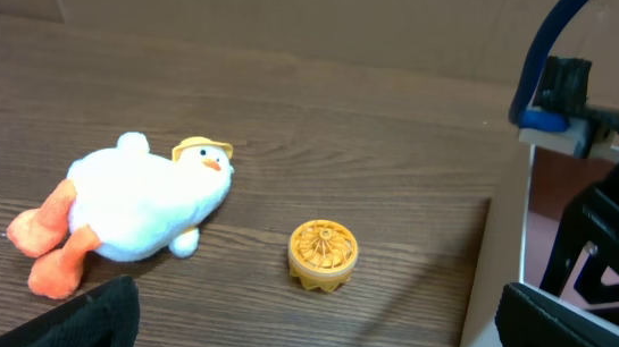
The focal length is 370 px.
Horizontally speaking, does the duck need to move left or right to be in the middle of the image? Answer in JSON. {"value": "right"}
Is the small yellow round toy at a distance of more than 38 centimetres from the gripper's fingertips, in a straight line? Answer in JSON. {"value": false}
